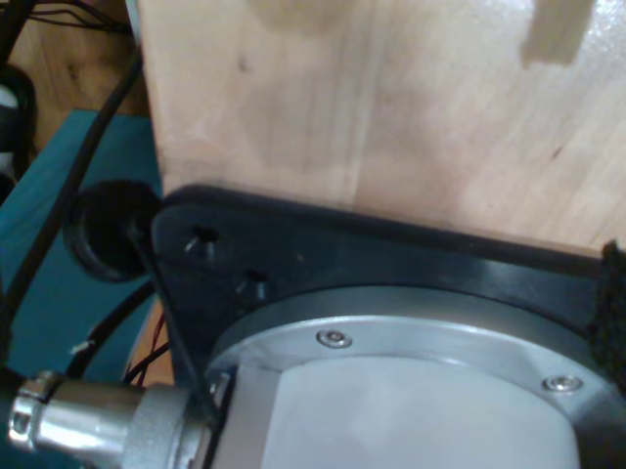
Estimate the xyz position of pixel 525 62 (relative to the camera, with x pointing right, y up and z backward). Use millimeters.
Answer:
(32, 26, -90)

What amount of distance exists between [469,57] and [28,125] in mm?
1344

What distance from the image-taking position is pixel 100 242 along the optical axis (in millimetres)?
130

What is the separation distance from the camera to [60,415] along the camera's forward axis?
14.6cm

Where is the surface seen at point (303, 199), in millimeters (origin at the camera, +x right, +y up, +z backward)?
(-1, 8, -121)

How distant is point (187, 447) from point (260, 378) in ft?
0.077

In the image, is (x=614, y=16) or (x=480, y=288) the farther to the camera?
(x=480, y=288)

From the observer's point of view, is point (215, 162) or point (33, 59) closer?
point (215, 162)

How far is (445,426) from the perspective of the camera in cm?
12.6

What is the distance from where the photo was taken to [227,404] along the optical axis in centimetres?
14.6

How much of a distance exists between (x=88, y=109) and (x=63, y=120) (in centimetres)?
7.9

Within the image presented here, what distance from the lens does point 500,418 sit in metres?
0.131

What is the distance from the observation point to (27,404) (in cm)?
14.0

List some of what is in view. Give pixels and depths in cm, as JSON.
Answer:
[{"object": "black base plate", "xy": [373, 258], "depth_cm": 12.4}, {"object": "pale wooden table", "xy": [390, 116], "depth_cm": 10.1}]

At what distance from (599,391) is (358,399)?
0.057 m

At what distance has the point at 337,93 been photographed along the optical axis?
0.100 meters

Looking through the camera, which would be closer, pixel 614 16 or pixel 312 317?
pixel 614 16

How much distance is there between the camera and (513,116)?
0.320 feet
